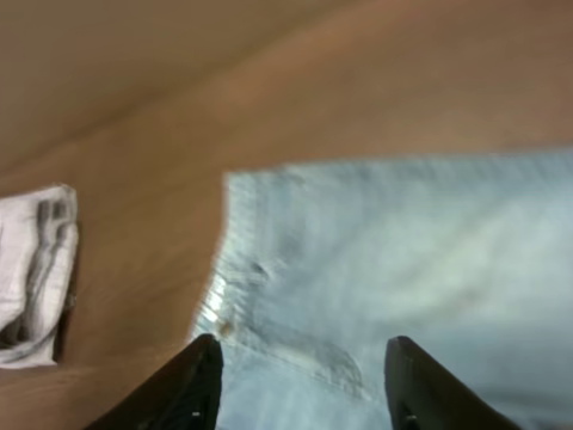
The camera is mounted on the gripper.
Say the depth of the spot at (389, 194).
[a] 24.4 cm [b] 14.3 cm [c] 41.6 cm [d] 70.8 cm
[c]
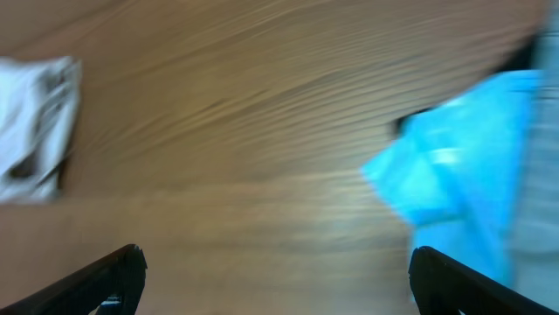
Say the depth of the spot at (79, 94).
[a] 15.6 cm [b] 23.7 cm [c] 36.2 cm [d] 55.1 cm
[d]
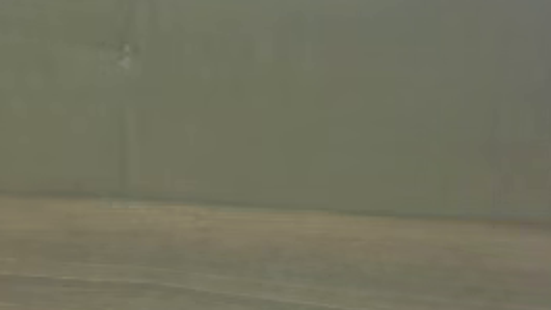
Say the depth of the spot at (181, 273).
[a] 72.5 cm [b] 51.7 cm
[b]
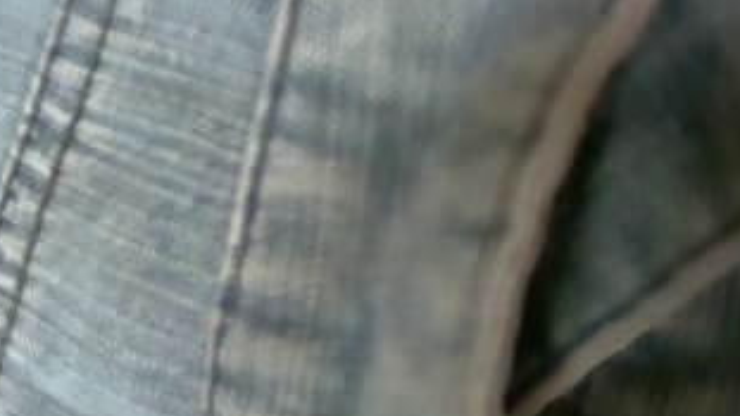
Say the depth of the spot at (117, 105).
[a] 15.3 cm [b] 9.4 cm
[a]
